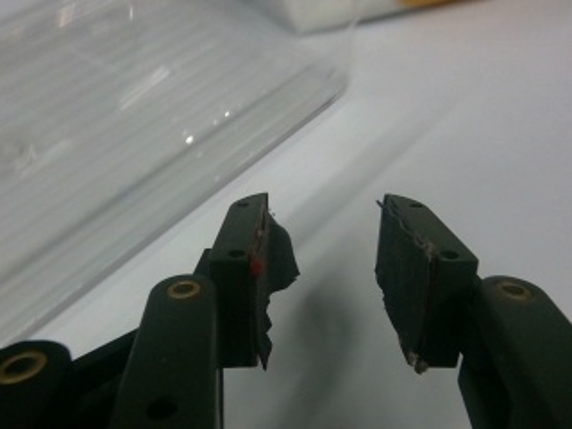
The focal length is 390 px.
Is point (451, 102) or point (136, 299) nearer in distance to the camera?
point (136, 299)

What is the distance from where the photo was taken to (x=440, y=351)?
0.248ft

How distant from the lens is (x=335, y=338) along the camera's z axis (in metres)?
0.122

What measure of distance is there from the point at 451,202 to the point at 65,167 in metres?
0.157

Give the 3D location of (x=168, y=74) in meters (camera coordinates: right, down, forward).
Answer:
(-0.058, -0.069, 0.192)

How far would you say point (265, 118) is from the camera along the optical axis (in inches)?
6.76

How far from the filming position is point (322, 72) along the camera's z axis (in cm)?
18.7

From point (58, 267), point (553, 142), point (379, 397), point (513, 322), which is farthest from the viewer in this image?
point (553, 142)

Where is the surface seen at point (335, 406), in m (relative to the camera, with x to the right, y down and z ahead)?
(0.014, 0.055, 0.111)

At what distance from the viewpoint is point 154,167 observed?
0.164 meters

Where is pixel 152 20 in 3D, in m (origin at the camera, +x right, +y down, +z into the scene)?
(-0.074, -0.108, 0.217)

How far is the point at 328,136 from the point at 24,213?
0.126m

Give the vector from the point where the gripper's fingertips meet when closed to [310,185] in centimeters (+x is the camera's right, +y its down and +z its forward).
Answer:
(-0.1, -1.4, 4.2)

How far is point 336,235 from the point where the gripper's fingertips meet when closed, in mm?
31

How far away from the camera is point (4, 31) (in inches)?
8.61

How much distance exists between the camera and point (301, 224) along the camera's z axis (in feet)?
0.472

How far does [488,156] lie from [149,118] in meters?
0.147

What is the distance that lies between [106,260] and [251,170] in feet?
0.209

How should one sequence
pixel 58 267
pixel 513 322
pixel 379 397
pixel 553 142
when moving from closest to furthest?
pixel 513 322
pixel 379 397
pixel 58 267
pixel 553 142

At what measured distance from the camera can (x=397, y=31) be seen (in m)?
0.200

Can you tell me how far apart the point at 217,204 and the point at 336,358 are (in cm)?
7.1

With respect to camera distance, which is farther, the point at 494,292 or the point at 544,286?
the point at 544,286

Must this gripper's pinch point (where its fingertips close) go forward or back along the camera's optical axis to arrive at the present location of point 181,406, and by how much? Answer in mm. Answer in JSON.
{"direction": "back", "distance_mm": 65}

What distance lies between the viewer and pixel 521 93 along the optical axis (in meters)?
0.174

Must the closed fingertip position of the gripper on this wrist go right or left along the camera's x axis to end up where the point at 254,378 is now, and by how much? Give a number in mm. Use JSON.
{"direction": "left", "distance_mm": 20}

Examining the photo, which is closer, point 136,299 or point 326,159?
point 136,299

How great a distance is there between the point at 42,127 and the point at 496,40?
22.2cm
